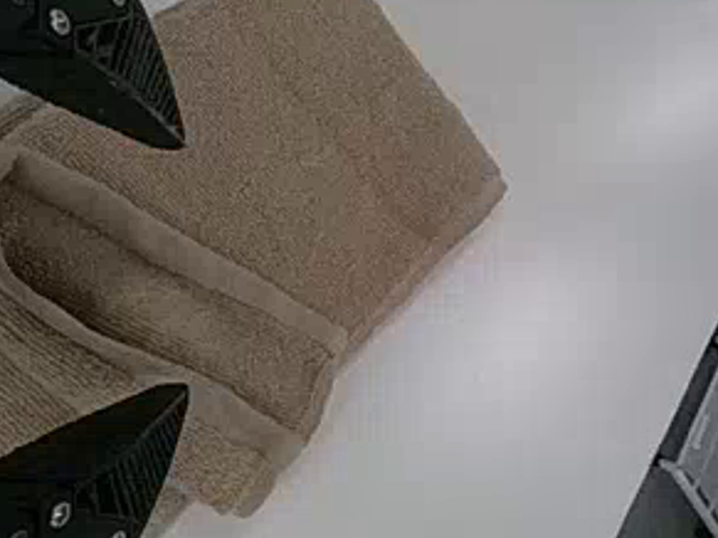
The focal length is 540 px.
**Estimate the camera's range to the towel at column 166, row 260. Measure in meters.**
0.220 meters

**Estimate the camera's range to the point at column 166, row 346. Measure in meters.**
0.213 meters

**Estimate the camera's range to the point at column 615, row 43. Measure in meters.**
0.410 meters

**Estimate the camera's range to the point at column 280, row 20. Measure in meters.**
0.252 meters

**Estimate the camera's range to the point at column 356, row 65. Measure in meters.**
0.269 meters

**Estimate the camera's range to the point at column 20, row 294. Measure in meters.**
0.193 meters

